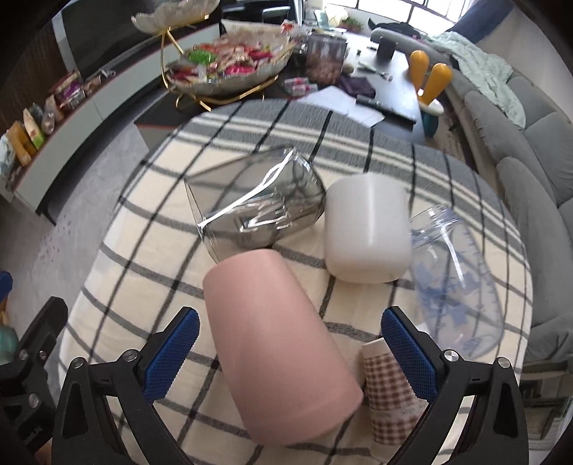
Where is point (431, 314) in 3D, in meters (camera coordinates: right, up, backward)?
(0.114, -0.055, -0.145)

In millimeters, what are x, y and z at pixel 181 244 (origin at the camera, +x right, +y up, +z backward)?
(-98, 1, -183)

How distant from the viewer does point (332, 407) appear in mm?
83

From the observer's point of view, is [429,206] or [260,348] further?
[429,206]

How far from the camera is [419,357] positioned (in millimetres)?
68

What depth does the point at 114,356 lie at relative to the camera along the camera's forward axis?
137 millimetres

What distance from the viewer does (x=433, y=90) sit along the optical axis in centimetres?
68.8

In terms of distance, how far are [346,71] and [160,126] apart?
541mm

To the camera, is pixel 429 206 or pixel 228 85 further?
pixel 228 85

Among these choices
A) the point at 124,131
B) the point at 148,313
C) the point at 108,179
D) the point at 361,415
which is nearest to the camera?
the point at 361,415

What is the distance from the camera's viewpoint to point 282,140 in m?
0.237

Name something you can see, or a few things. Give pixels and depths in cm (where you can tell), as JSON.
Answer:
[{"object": "pink cup", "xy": [279, 343], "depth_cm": 10.0}, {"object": "smoky clear cup", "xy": [258, 203]}, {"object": "checked paper cup", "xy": [390, 390], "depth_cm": 10.6}, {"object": "white cup", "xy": [367, 228], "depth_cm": 13.7}, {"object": "plaid-covered bench", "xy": [150, 221], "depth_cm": 19.0}]

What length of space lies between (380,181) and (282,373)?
13.4 centimetres

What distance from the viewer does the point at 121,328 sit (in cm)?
14.9

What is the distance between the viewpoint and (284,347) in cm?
9.9

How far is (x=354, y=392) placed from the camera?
94 mm

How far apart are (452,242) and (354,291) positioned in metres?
0.095

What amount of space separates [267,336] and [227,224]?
7.5cm
